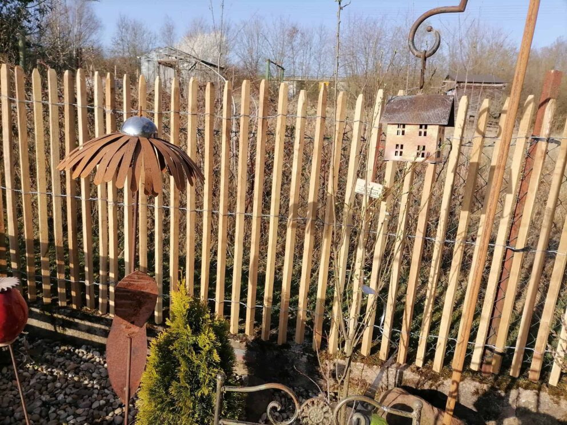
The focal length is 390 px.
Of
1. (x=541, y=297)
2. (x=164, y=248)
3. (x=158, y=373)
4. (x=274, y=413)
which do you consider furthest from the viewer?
(x=164, y=248)

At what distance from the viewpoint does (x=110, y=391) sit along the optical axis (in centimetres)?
299

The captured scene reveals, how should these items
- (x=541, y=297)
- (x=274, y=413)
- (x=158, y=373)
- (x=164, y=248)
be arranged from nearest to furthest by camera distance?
(x=158, y=373)
(x=274, y=413)
(x=541, y=297)
(x=164, y=248)

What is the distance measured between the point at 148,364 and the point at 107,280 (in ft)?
4.14

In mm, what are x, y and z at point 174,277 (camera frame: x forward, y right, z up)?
(3258, -920, -553)

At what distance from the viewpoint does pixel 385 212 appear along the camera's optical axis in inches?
108

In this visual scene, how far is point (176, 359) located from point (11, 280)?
1.04 metres

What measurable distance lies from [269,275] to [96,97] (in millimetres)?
1957

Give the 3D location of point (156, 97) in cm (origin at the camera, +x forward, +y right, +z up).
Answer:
(301, -99, 89)

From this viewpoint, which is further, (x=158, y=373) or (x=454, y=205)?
(x=454, y=205)

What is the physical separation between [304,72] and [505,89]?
5.36 m

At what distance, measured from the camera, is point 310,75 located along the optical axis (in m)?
10.9

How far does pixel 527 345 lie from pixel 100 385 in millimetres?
3505

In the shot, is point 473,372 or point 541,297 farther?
point 541,297

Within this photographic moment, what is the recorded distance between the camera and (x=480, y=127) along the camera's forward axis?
2441mm

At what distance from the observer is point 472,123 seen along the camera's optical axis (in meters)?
10.2

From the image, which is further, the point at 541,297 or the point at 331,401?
the point at 541,297

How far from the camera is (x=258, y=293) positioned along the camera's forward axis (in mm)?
4020

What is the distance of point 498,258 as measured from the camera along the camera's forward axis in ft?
8.78

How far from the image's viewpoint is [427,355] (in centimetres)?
312

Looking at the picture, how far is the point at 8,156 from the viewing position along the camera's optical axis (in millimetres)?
3258

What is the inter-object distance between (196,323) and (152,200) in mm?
3272

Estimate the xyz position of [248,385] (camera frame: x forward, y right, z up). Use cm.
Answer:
(303, -27, -136)
